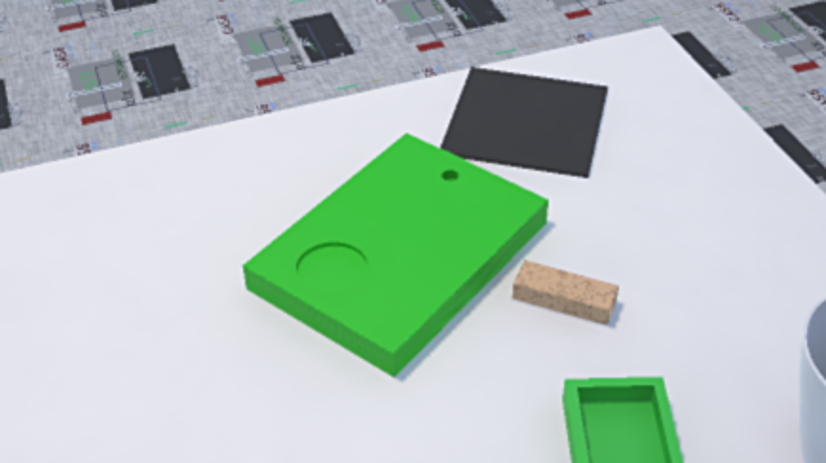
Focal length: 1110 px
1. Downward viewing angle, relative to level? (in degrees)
43
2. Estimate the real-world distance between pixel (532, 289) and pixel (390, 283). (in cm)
8
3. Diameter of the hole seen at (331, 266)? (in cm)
4
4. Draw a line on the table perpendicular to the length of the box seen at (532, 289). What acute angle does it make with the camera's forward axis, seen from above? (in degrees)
22
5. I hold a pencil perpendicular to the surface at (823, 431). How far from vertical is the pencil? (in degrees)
78
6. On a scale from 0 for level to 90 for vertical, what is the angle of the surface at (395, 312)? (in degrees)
0
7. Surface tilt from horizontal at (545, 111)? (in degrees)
0
